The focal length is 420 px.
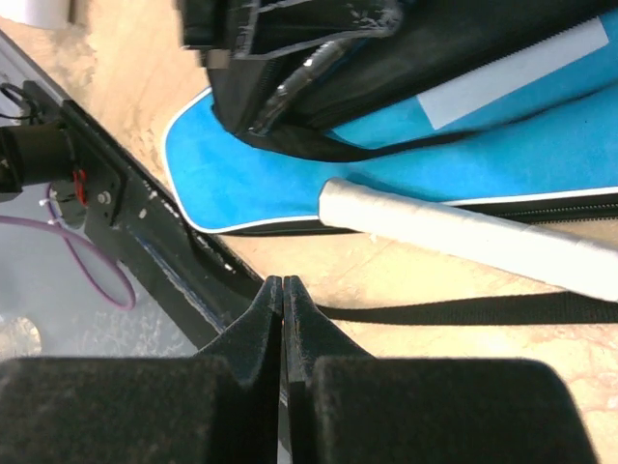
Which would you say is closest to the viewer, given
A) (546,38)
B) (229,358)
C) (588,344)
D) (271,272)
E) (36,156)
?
(229,358)

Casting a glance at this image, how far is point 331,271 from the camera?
1.025 feet

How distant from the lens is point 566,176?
0.21m

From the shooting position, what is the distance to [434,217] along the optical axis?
0.749 ft

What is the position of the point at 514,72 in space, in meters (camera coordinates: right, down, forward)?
(0.098, -0.076, 0.206)

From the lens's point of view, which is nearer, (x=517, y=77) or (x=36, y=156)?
(x=517, y=77)

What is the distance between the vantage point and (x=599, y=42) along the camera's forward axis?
0.19 m

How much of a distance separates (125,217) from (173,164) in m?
0.13

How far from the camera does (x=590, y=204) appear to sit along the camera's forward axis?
0.21 meters

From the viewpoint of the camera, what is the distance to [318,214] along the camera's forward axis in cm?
26.3

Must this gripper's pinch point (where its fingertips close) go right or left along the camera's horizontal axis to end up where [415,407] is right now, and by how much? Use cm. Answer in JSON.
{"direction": "right", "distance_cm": 1.8}

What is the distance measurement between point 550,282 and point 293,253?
7.00 inches

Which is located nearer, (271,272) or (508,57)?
(508,57)

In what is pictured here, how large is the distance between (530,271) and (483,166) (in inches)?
2.33

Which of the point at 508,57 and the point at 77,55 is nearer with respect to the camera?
the point at 508,57

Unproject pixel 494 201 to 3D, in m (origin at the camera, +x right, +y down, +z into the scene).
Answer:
(0.097, -0.016, 0.223)

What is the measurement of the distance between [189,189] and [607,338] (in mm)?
295

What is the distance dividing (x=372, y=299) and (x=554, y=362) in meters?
0.11

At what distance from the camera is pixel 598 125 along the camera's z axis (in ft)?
0.65

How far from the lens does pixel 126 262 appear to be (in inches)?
17.83

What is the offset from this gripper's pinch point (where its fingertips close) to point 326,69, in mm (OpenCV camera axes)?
(18, -103, 73)

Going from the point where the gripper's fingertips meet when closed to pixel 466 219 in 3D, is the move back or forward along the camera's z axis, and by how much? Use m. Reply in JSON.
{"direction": "forward", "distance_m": 0.072}

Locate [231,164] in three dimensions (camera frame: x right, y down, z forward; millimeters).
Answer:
(-59, -51, 316)

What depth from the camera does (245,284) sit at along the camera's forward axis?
0.36 metres

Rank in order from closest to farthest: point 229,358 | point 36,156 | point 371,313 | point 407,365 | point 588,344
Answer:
point 407,365, point 229,358, point 588,344, point 371,313, point 36,156

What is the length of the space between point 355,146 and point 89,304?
441 millimetres

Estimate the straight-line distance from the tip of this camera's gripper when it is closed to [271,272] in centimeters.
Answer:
19.9
